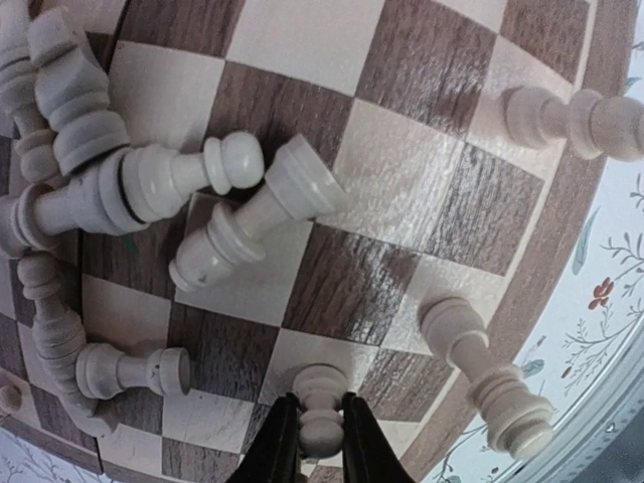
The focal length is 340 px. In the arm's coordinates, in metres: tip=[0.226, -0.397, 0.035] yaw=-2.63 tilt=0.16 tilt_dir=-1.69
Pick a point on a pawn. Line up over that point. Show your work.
Pawn: pixel (300, 190)
Spot straight below the gripper: (320, 410)
Gap right in the picture ≈ -0.005 m
Gap up in the picture ≈ 0.067 m
Picture right, in the arm's axes = (cos(yaw), sin(yaw)) = (cos(-2.63), sin(-2.63)) = (-0.872, -0.490)
Picture up, in the arm's axes = (-sin(yaw), cos(yaw)) = (0.490, -0.872)
Move = gap right × picture right + gap up × picture up = -0.005 × (-0.872, -0.490) + 0.067 × (0.490, -0.872) = (0.037, -0.056) m
Goal = tip + move = (0.226, -0.397) + (0.037, -0.056) = (0.263, -0.453) m
Distance to move = √(0.037² + (-0.056)²) = 0.067 m
Lined up before the move (within 0.02 m)? 0.067 ≥ 0.02, so no
